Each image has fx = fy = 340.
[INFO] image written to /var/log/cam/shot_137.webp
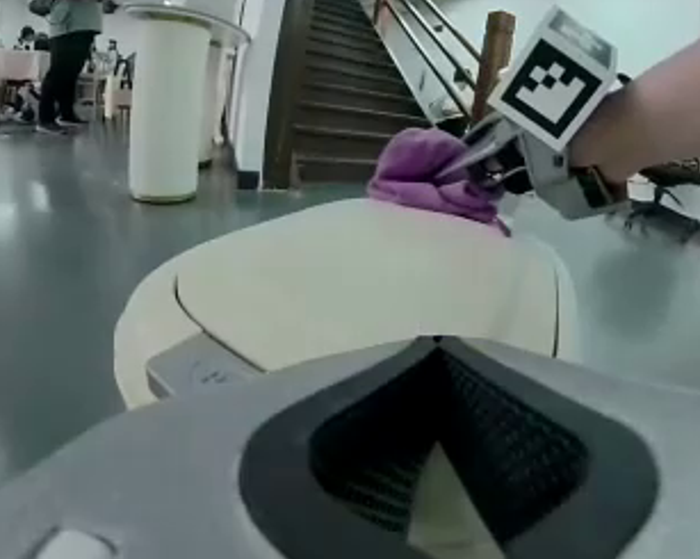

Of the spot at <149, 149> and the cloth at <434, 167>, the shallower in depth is the cloth at <434, 167>.
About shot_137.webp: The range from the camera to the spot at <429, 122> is 2.53 m.
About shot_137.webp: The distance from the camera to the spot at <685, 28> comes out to 1.28 m.
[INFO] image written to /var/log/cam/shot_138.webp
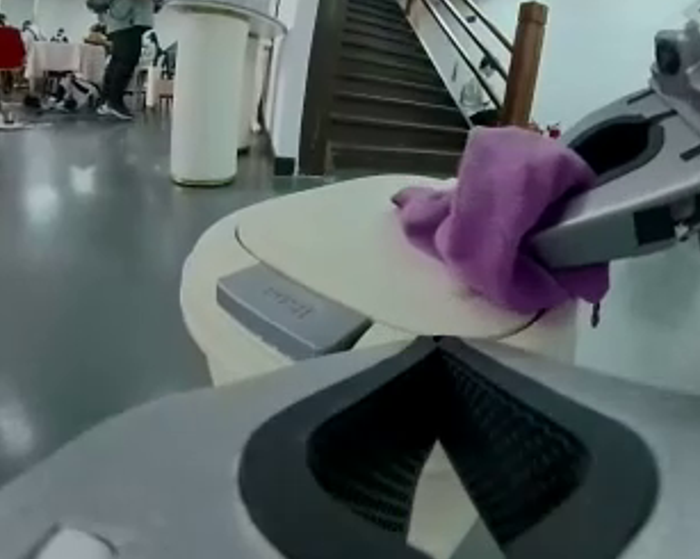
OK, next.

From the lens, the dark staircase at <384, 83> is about 2.36 m away.
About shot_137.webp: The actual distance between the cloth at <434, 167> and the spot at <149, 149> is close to 1.35 m.
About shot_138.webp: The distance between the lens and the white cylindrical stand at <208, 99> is 1.28 m.
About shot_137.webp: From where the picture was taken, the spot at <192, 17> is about 1.05 m away.
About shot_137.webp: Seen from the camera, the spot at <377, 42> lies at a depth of 3.00 m.
